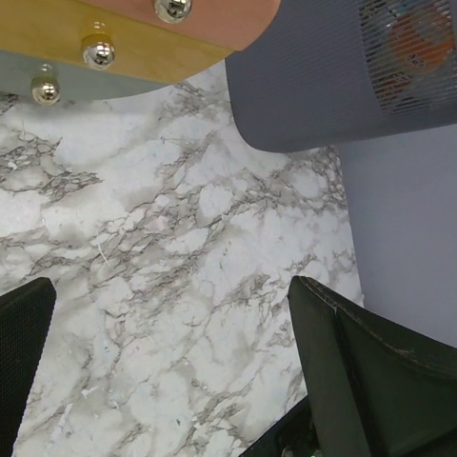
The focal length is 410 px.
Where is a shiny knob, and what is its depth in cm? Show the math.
Location: (98, 47)
Edge pixels: (99, 35), (99, 69)
Size in the image = 69 - 35 = 34 px
Real size ~ 2.1 cm
Depth = focal length * real size / size in the image = 410 * 2.1 / 34 = 25.3 cm
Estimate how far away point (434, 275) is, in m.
0.776
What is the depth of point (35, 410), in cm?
36.2
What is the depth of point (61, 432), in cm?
37.5
